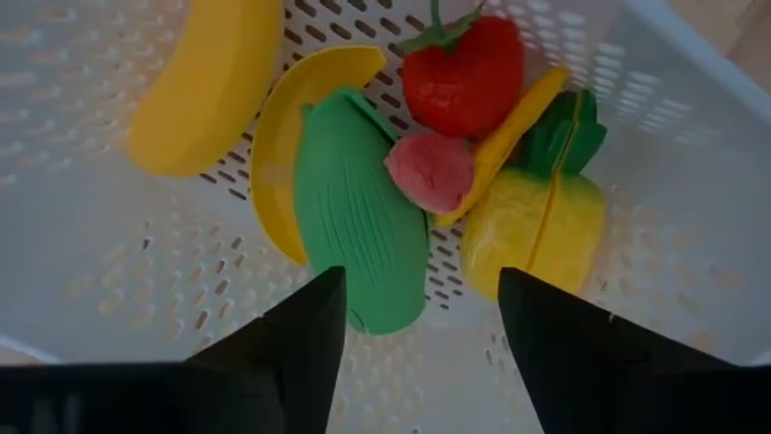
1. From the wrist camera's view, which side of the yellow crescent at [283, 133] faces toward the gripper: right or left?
Right.
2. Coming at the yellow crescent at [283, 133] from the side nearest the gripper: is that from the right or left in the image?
Right.
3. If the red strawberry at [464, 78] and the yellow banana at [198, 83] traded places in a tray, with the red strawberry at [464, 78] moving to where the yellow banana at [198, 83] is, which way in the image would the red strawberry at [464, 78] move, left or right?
Left.
